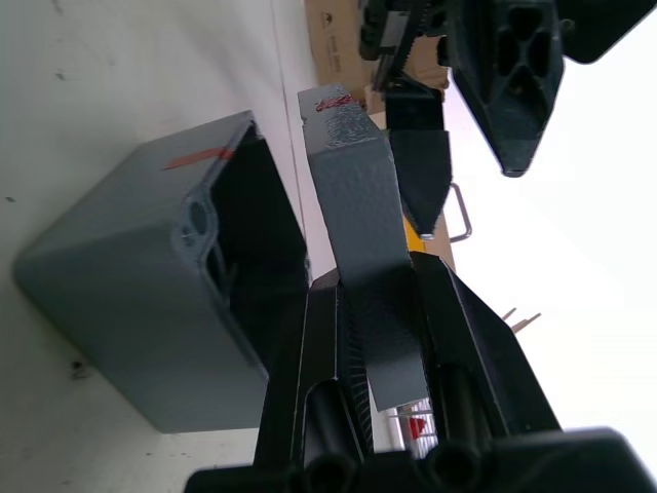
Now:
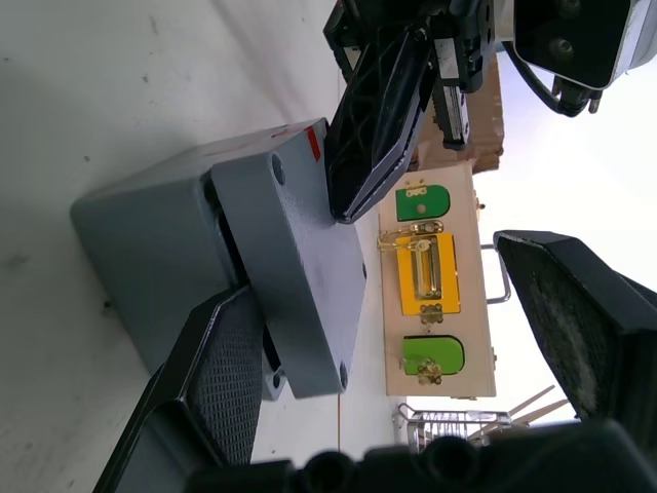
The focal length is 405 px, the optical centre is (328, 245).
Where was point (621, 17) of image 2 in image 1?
out of view
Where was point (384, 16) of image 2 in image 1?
out of view
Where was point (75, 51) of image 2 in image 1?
out of view
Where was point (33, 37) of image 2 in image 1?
out of view
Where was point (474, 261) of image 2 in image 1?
hidden
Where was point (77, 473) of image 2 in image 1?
out of view
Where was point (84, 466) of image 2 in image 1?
out of view
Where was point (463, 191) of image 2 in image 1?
hidden
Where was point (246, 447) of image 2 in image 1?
on the gripper
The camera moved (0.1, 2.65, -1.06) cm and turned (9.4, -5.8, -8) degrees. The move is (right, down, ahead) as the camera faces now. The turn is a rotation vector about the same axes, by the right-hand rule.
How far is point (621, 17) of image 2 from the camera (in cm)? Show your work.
Match in image 1: out of view, so can't triangulate
Depth by eye ≈ 12.5 cm
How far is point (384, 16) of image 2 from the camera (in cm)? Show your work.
Match in image 1: out of view, so can't triangulate
Depth by eye ≈ 14.8 cm
